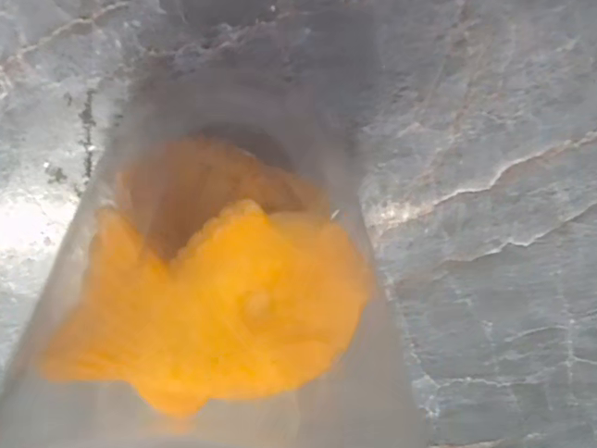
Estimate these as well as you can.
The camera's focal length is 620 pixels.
### what is distance of point (540, 85) to the camera
In mm, please. Reply in plain English.
That's 158 mm.

### How much farther away does point (426, 267) sit than point (194, 41) (mm)? Reply in plain English.
About 39 mm.

### For this image, determine the depth of point (143, 80). In mm, please. Reply in plain English.
Depth: 147 mm.

### Determine whether point (25, 233) is located at a distance greater than 280 mm from the camera. Write 1 for yes and 0 for no.
0

